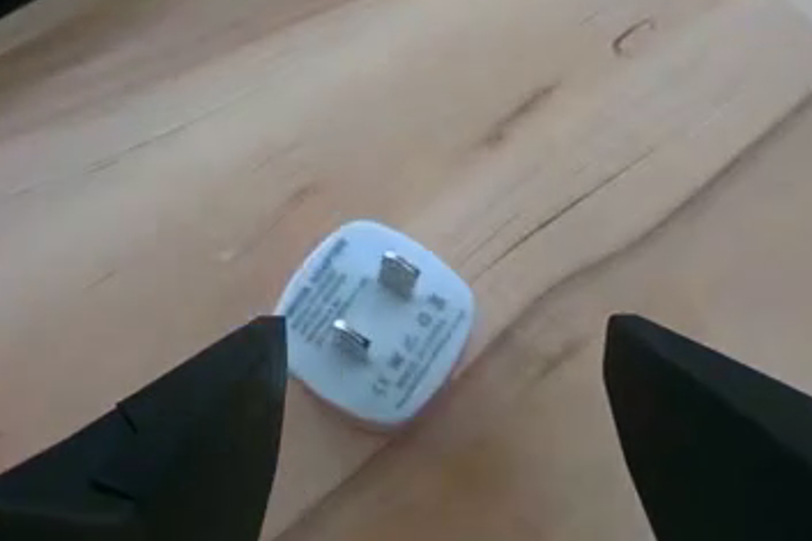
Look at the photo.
* **jaw tip to the small white plug block distance:** 1.5 centimeters
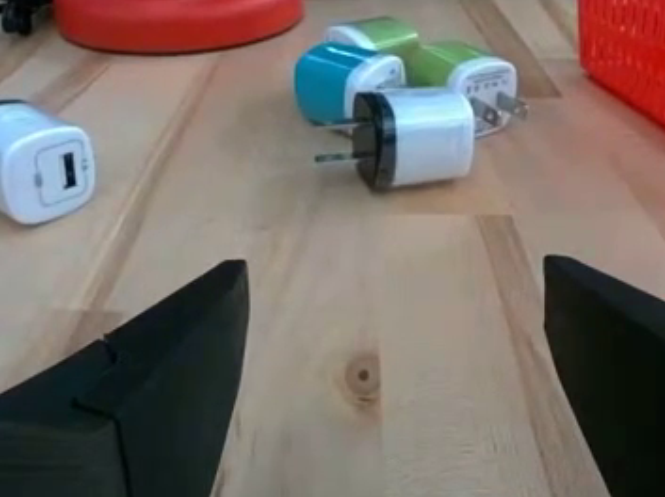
* **jaw tip to the lone white plug distance:** 12.8 centimeters
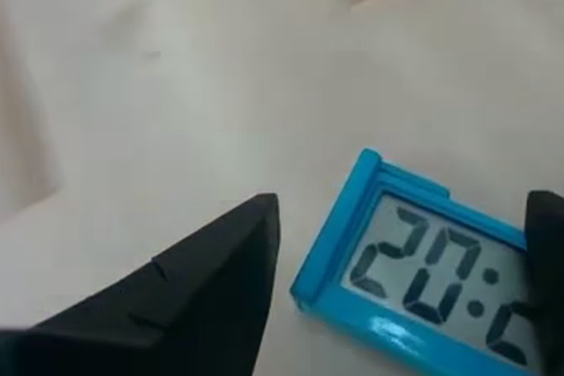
* **jaw tip to the teal clock distance:** 1.8 centimeters
